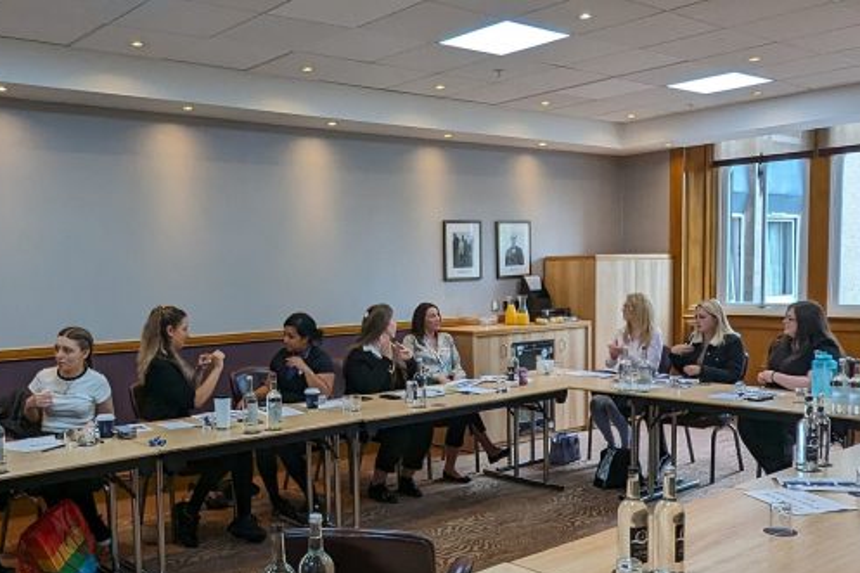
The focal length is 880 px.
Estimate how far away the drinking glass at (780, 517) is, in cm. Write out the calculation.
Edge pixels: (780, 502), (780, 537)
True size ≈ 10.2 cm
Size in the image = 537 - 502 = 35 px
Distance = focal length × true size / size in the image = 880 × 10.2 / 35 = 256.5 cm
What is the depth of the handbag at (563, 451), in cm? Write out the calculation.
Edge pixels: (562, 432), (562, 466)
True size ≈ 25.6 cm
Size in the image = 466 - 432 = 34 px
Distance = focal length × true size / size in the image = 880 × 25.6 / 34 = 662.6 cm
